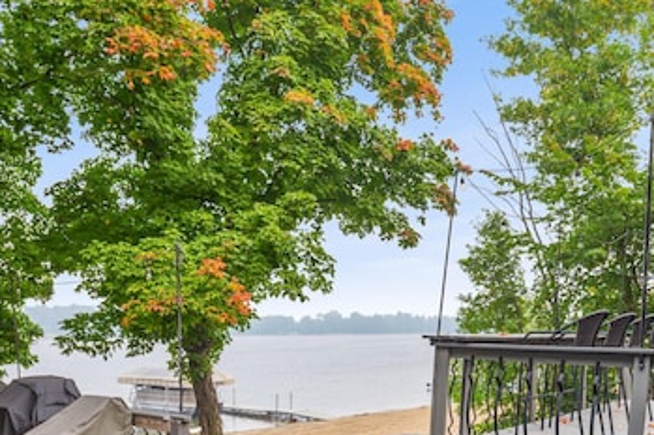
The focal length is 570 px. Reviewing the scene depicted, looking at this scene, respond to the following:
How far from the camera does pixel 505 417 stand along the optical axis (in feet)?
29.2

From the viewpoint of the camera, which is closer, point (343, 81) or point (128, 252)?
point (128, 252)

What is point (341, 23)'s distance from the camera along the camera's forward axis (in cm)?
749

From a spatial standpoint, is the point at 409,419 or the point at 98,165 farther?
the point at 409,419

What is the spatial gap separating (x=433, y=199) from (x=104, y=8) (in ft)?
15.5

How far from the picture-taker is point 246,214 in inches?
266

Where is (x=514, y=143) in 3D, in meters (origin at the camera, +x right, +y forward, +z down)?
(3.63, 10.89, -1.40)

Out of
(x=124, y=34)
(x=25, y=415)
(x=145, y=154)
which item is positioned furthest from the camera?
(x=145, y=154)

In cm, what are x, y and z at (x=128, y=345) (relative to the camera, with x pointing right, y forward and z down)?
(-257, 751, 170)

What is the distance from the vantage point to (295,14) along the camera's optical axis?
787 centimetres

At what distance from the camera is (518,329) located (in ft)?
33.1

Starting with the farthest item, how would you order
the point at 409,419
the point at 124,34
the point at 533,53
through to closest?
the point at 409,419 > the point at 533,53 > the point at 124,34

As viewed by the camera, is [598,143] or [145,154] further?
[598,143]

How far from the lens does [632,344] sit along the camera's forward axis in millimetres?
5319

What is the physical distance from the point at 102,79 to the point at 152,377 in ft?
80.5

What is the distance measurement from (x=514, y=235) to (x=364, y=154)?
3.82m

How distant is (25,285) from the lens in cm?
706

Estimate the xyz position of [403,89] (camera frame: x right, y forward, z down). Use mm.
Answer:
(1122, 8282, -1795)

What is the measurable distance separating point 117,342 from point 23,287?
4.16 feet

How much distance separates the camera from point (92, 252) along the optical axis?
6278 mm

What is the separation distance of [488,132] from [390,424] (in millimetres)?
6894

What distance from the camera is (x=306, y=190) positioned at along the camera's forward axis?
7249 millimetres

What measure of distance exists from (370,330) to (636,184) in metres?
57.5
